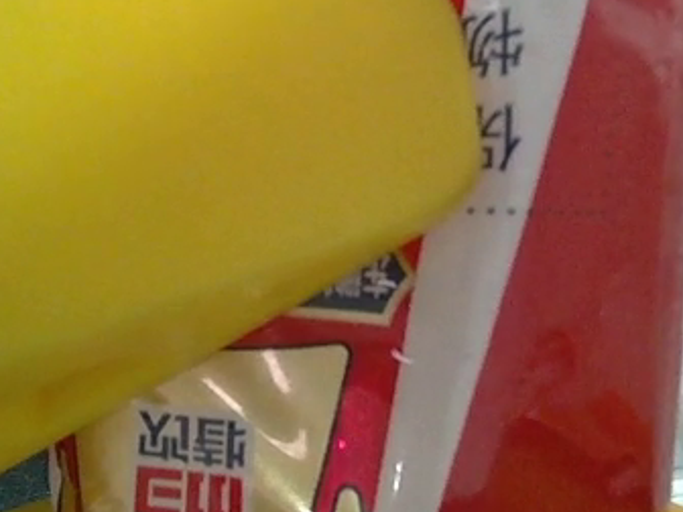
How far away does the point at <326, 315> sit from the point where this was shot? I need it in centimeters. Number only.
5.4

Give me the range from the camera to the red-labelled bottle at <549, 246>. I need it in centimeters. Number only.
5.2

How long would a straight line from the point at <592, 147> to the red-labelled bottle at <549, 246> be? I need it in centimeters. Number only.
0.7

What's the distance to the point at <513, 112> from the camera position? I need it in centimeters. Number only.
5.1

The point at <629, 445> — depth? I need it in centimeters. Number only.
5.5

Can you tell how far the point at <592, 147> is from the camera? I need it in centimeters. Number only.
5.1

